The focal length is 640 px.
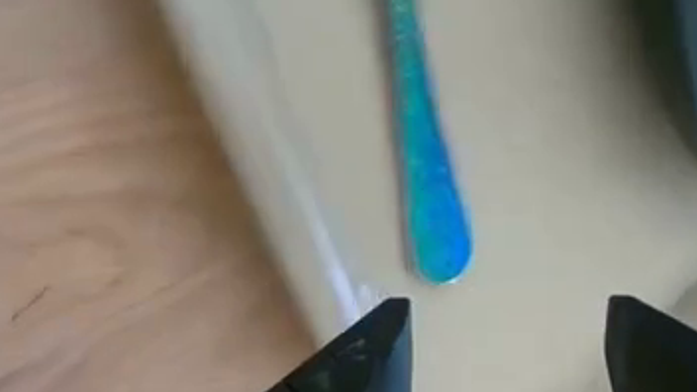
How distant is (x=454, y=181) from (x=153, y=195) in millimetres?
80

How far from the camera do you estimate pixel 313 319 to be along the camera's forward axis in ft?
0.487

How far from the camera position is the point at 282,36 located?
0.146 meters

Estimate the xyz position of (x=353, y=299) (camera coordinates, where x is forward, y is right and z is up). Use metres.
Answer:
(0.150, 0.002, -0.024)

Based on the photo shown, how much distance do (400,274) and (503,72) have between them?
65 millimetres

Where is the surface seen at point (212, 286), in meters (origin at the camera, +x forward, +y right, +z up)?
(0.150, -0.030, -0.020)

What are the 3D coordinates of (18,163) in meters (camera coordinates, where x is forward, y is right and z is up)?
(0.126, -0.059, 0.006)

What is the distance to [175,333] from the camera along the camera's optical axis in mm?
148

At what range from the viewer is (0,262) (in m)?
0.128

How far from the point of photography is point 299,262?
14.2 cm

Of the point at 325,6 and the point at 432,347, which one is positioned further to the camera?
the point at 432,347

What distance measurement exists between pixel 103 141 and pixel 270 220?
0.115 feet

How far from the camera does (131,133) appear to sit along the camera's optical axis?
0.134 meters

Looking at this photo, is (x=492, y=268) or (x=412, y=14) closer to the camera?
(x=412, y=14)

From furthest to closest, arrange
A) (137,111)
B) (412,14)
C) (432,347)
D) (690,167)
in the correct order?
(690,167) > (432,347) > (412,14) > (137,111)

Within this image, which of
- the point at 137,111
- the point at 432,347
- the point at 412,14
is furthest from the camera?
the point at 432,347

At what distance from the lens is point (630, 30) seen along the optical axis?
20.6cm

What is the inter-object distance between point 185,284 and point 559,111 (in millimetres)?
122

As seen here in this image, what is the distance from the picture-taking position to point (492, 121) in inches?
7.20

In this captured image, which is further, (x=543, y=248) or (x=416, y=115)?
(x=543, y=248)

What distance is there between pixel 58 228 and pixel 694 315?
0.732 feet

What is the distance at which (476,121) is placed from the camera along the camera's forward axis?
0.180 m

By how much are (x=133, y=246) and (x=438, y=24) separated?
0.091 m
